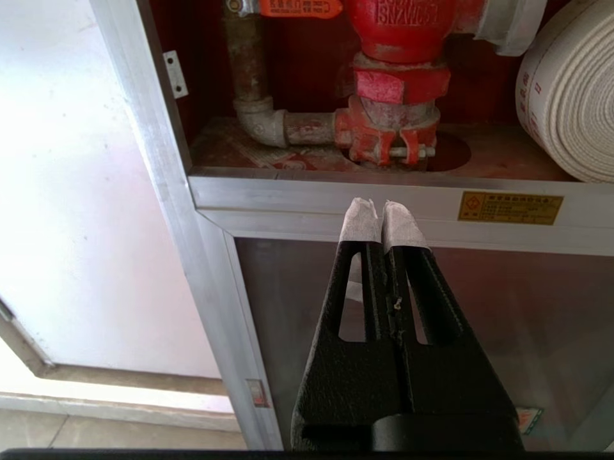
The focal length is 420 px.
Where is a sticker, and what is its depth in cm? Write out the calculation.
Pixel: (488, 206)
Opposite edges: (460, 205), (558, 210)
Apparent size = sqrt((558 - 460)^2 + (210 - 205)^2) = 98 px
Actual size ≈ 9.2 cm
Depth = focal length * actual size / apparent size = 420 * 9.2 / 98 = 39.4 cm
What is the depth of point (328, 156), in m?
0.462
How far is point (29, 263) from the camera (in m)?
0.867
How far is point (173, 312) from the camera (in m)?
0.920
